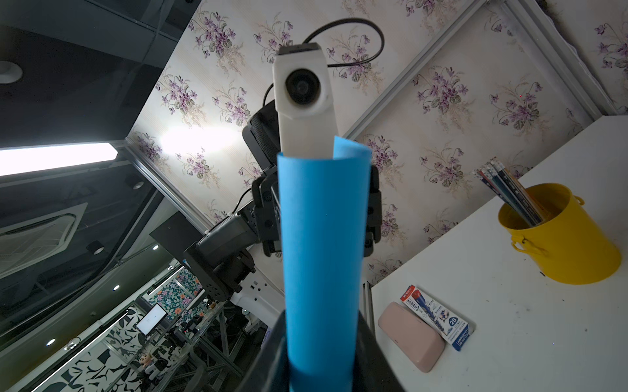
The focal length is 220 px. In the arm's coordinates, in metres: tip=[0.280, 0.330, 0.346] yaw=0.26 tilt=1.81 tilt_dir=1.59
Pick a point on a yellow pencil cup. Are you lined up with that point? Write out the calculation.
Yellow pencil cup: pixel (567, 245)
Going straight down, the gripper lands: below the image
Gap right in the image ≈ 0.223 m
Gap up in the image ≈ 0.212 m
Image right, in the arm's axes = (cos(yaw), sin(yaw)) = (cos(0.26), sin(0.26)) = (0.966, 0.257)
Image up, in the arm's axes = (-sin(yaw), cos(yaw)) = (-0.257, 0.966)
Move = gap right * image right + gap up * image up = 0.223 * (0.966, 0.257) + 0.212 * (-0.257, 0.966) = (0.161, 0.262) m
Goal = tip + move = (0.280, 0.330) + (0.161, 0.262) = (0.441, 0.592) m
Distance to move = sqrt(0.161^2 + 0.262^2) = 0.308 m
Lined up (within 0.02 m)? 0.308 >= 0.02, so no
